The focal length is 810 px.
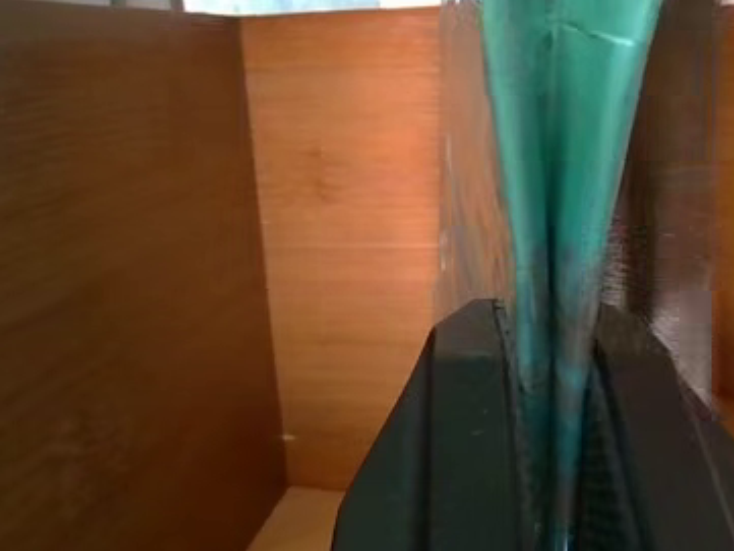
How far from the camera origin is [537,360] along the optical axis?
0.235ft

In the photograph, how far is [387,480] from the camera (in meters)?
0.07

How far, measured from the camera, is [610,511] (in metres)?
0.07

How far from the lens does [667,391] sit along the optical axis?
7.0 cm

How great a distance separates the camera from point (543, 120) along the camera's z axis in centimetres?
6.8

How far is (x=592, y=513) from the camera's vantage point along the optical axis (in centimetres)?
6.9

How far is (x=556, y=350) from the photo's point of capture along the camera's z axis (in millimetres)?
71

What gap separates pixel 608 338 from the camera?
0.247 feet

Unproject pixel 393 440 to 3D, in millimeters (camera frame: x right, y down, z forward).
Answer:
(2, 14, 69)

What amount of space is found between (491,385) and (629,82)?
29 mm

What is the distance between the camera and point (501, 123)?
67 millimetres

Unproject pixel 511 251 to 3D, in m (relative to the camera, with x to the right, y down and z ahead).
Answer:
(0.013, -0.002, 0.070)

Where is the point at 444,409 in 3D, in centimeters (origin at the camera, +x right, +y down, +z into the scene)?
(0.7, 1.2, 7.0)
